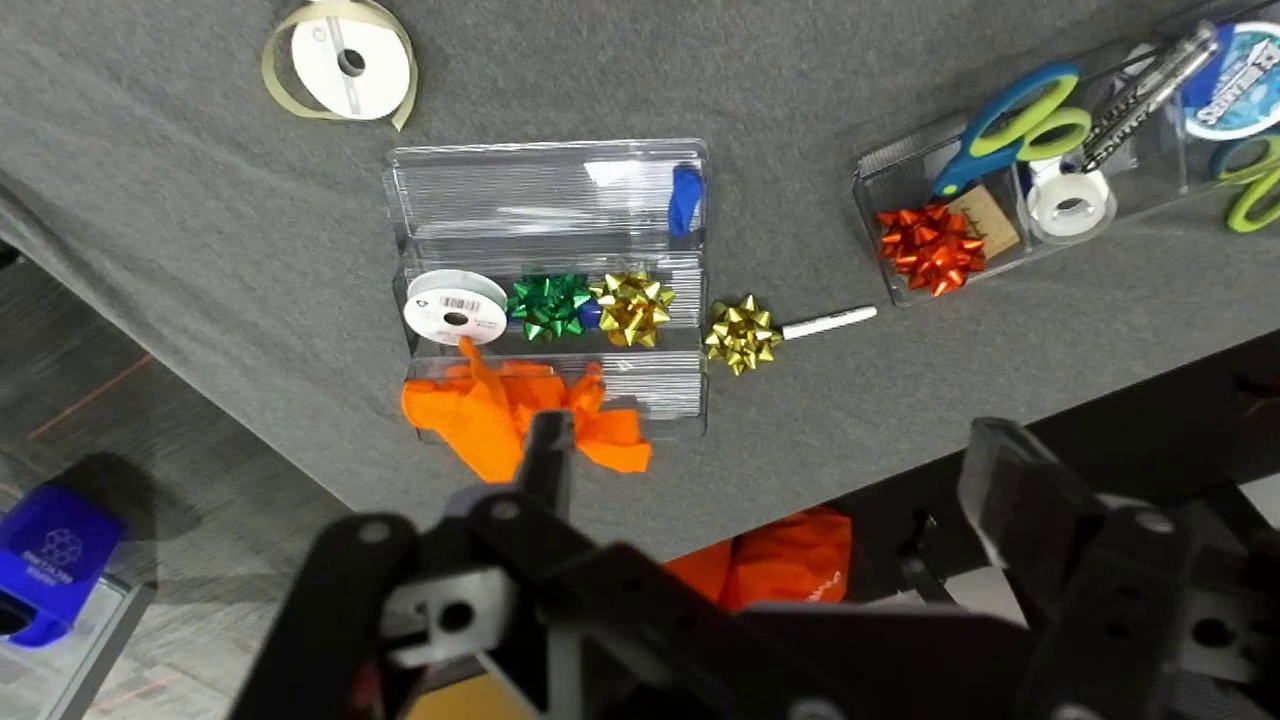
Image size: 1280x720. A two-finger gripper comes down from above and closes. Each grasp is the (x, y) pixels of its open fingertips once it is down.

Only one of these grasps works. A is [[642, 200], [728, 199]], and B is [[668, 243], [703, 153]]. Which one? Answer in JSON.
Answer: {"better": "A", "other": "blocked"}

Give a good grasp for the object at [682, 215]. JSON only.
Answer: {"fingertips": [[656, 198], [713, 201]]}

